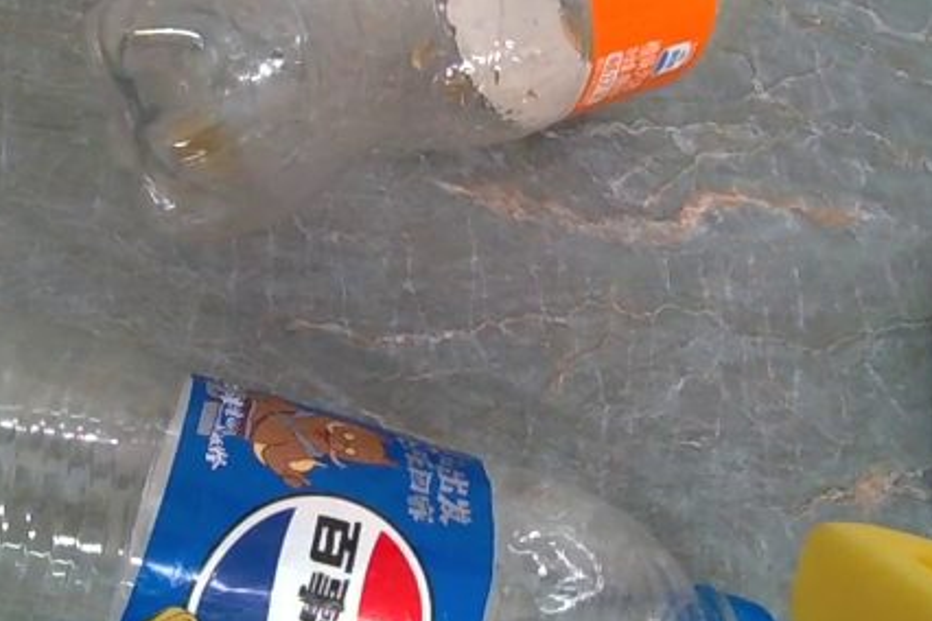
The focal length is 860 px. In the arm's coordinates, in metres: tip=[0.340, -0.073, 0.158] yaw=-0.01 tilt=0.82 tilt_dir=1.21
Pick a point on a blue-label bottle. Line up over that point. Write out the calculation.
Blue-label bottle: pixel (322, 571)
Where the gripper would land: (218, 544)
Offset right in the picture ≈ 0.022 m
Offset up in the picture ≈ -0.006 m
Picture right, in the arm's axes = (cos(yaw), sin(yaw)) = (cos(-0.01), sin(-0.01)) = (1.000, -0.010)
Picture up, in the arm's axes = (-sin(yaw), cos(yaw)) = (0.010, 1.000)
Move = offset right × picture right + offset up × picture up = 0.022 × (1.000, -0.010) + (-0.006) × (0.010, 1.000) = (0.022, -0.006) m
Goal = tip + move = (0.340, -0.073) + (0.022, -0.006) = (0.362, -0.079) m
Length of the move = √(0.022² + (-0.006)²) = 0.023 m
Lined up already (within 0.02 m)? 0.023 ≥ 0.02, so no
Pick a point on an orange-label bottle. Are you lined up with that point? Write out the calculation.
Orange-label bottle: pixel (541, 25)
Where the gripper would land: (218, 544)
Offset right in the picture ≈ 0.080 m
Offset up in the picture ≈ 0.130 m
Picture right, in the arm's axes = (cos(yaw), sin(yaw)) = (cos(-0.01), sin(-0.01)) = (1.000, -0.010)
Picture up, in the arm's axes = (-sin(yaw), cos(yaw)) = (0.010, 1.000)
Move = offset right × picture right + offset up × picture up = 0.080 × (1.000, -0.010) + 0.130 × (0.010, 1.000) = (0.081, 0.129) m
Goal = tip + move = (0.340, -0.073) + (0.081, 0.129) = (0.421, 0.056) m
Length of the move = √(0.081² + 0.129²) = 0.152 m
Lined up (within 0.02 m)? 0.152 ≥ 0.02, so no
